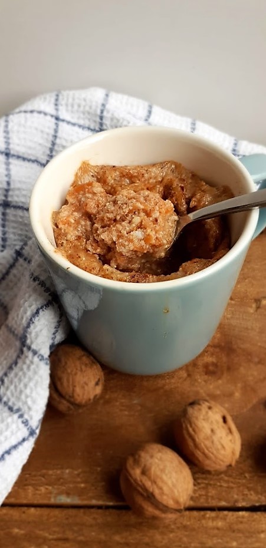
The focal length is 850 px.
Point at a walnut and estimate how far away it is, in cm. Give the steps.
Pixel: (156, 481)
Edge pixels: (138, 450), (175, 514)
Size in pixels = √((175 − 138)² + (514 − 450)²) = 74 px
True size ≈ 3.2 cm
Distance from the camera = focal length × true size ÷ size in pixels = 850 × 3.2 ÷ 74 = 36.8 cm
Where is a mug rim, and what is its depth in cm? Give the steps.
Pixel: (135, 284)
Edge pixels: (32, 224), (257, 210)
Size in pixels = √((257 − 32)² + (224 − 210)²) = 225 px
True size ≈ 9.3 cm
Distance from the camera = focal length × true size ÷ size in pixels = 850 × 9.3 ÷ 225 = 35.1 cm
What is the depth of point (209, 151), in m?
0.387
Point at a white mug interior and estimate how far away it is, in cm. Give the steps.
Pixel: (137, 155)
Edge pixels: (35, 187), (242, 165)
Size in pixels = √((242 − 35)² + (187 − 165)²) = 208 px
True size ≈ 9.6 cm
Distance from the camera = focal length × true size ÷ size in pixels = 850 × 9.6 ÷ 208 = 39.2 cm
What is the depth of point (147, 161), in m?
0.403
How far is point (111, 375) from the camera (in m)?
0.408
